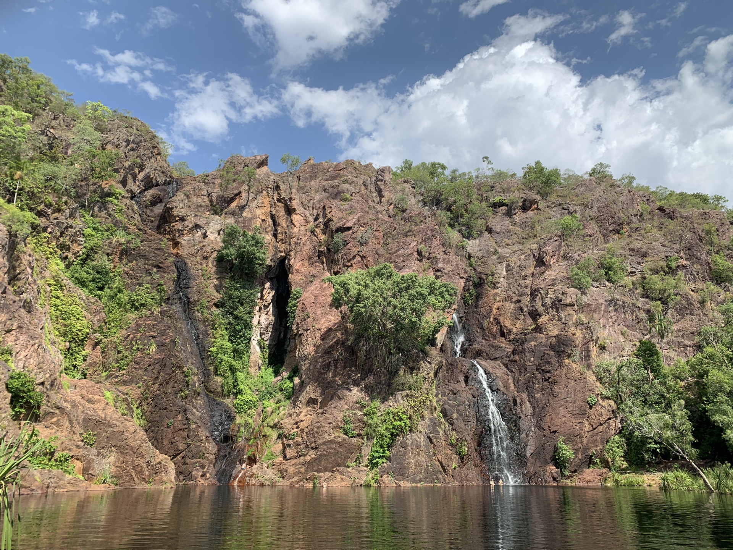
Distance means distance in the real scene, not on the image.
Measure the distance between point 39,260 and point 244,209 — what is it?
2264 cm

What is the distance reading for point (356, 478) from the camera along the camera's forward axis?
36156mm

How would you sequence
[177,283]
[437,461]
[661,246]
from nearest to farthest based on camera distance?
[437,461] < [177,283] < [661,246]

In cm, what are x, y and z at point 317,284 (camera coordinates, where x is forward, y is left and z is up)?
(5066, 532, -106)

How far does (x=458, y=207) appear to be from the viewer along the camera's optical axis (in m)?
71.4

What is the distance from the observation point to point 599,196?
72.2 meters

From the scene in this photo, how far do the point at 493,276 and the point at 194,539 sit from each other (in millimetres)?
50510

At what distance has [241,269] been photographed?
50.5m

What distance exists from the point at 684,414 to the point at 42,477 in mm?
43133

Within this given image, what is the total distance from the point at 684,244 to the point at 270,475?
5692 centimetres

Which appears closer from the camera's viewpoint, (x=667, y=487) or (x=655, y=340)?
(x=667, y=487)

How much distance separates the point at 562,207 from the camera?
72.6 metres

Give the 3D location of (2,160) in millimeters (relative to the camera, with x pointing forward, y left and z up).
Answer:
(36031, 28108, 8790)

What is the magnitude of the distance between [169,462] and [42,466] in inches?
393

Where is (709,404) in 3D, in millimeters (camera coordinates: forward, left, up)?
(36812, -27062, -10214)

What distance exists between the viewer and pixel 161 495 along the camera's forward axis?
26047 millimetres

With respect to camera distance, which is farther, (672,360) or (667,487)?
(672,360)

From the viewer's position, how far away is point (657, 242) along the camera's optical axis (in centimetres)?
6353

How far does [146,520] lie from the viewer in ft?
52.1

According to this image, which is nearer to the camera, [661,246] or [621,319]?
[621,319]

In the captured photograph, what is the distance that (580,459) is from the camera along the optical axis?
41.1 meters

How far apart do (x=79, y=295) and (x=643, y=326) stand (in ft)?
181

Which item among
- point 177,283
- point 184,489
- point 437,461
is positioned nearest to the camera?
point 184,489
